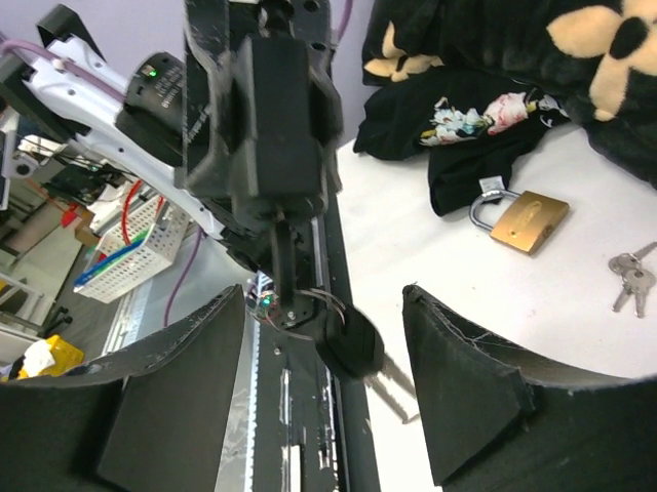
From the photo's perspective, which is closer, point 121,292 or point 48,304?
point 121,292

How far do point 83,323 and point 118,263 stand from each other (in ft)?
9.537

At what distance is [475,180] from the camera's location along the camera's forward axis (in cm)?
48.3

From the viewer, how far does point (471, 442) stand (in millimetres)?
79

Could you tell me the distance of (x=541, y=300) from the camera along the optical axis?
0.379 m

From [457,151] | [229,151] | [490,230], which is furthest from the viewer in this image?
[457,151]

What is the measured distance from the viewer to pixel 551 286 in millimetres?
380

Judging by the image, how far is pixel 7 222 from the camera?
4.785 metres

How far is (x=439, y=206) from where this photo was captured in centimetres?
49.7

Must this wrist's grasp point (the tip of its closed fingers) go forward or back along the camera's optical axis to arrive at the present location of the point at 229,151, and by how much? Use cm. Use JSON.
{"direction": "back", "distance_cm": 2.7}

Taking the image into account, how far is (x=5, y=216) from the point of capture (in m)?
4.767

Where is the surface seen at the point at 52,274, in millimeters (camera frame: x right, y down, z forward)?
(-2913, 285, 4197)

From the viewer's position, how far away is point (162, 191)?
0.474 m

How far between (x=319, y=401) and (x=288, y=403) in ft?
0.149

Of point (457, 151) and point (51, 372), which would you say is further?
point (51, 372)

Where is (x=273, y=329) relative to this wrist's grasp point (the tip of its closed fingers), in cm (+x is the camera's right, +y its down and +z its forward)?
(-7.7, 10.1, 42.6)

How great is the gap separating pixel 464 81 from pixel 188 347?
53.1 cm

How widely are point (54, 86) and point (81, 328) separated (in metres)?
3.486

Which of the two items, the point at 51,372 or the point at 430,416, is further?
the point at 51,372

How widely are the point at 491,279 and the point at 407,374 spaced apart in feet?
0.439

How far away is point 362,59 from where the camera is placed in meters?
0.686

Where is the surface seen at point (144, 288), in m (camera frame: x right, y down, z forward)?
(-0.430, 0.096, 0.931)

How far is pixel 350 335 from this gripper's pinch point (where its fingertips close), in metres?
0.021

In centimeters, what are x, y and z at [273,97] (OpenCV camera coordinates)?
(-1.5, -4.1, 10.9)

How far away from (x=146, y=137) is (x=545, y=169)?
419 millimetres

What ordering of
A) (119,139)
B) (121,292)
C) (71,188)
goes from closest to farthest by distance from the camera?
(119,139) < (121,292) < (71,188)

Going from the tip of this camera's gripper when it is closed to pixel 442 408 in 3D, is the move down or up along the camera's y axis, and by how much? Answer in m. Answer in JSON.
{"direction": "down", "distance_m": 0.023}
